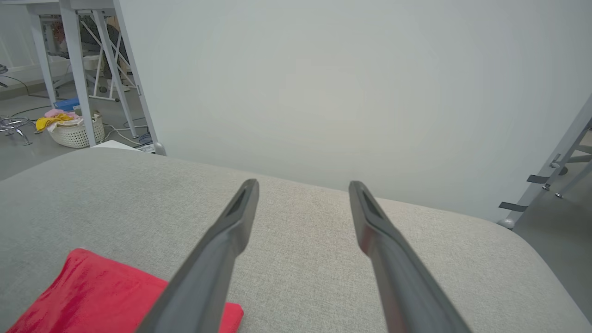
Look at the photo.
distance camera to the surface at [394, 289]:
0.063 m.
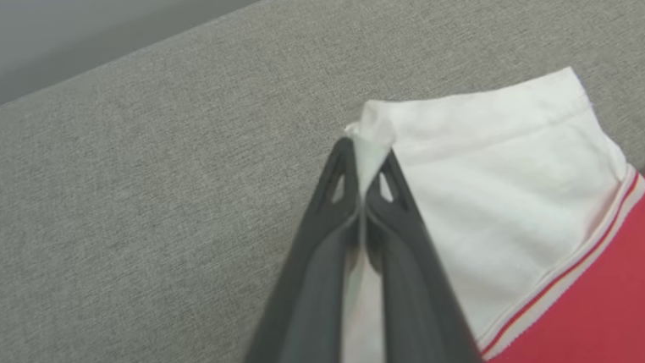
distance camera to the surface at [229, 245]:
0.209 m.
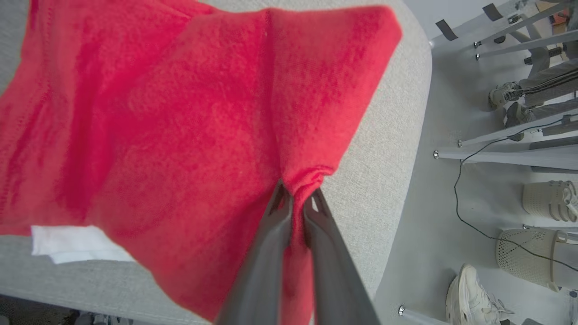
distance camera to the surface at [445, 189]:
1.132 m.
